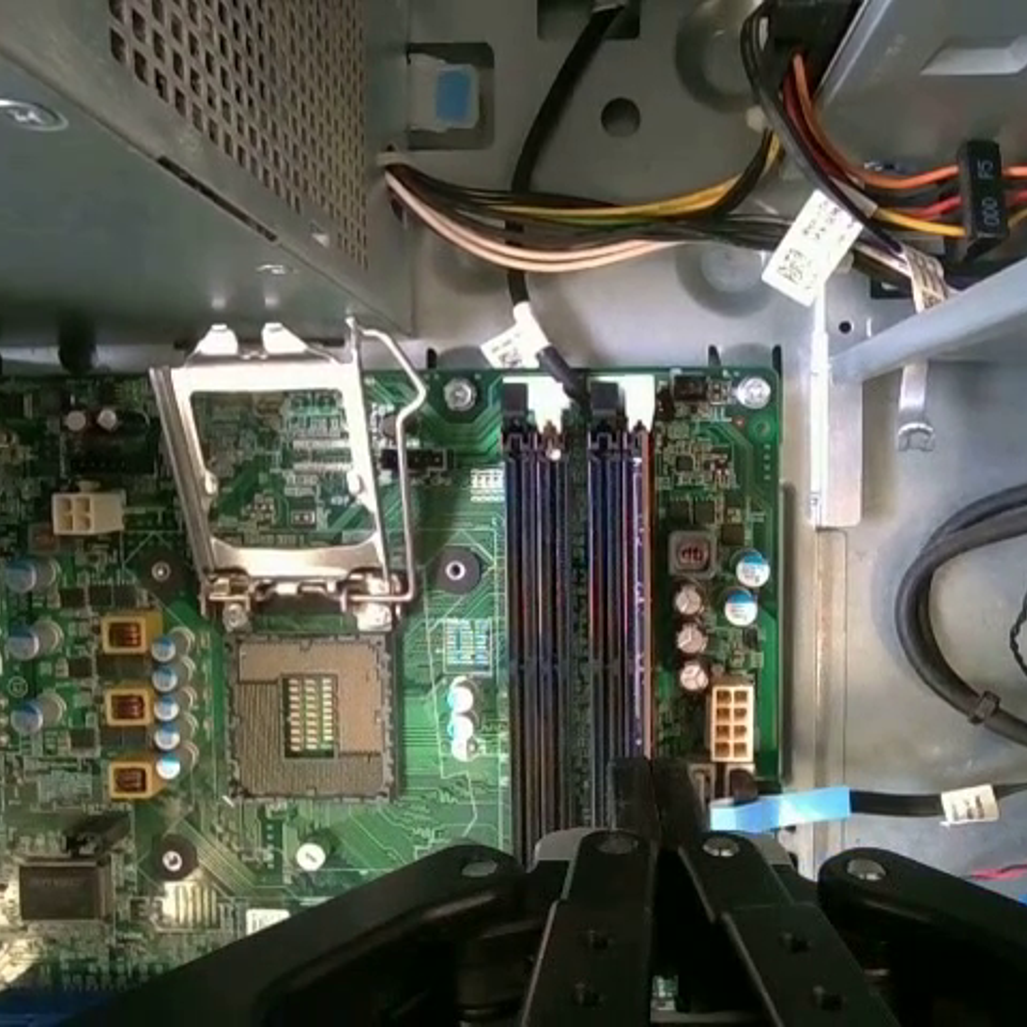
The square processor socket at (313, 696) measures 4 cm across.
The camera is separated from the square processor socket at (313, 696) by 21 cm.
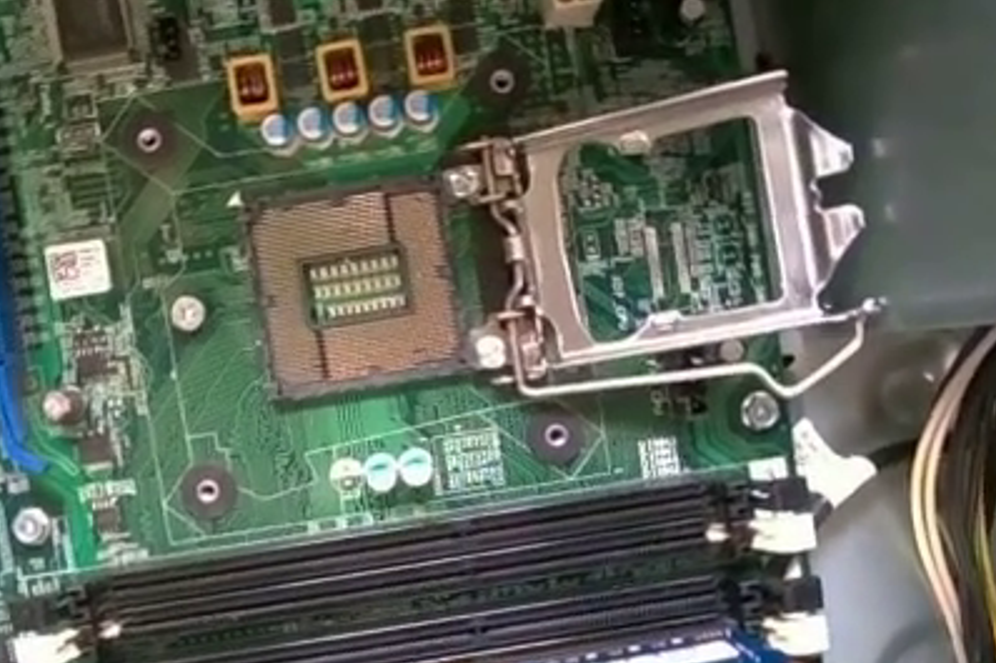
The camera is separated from the square processor socket at (354, 266) by 21 cm.
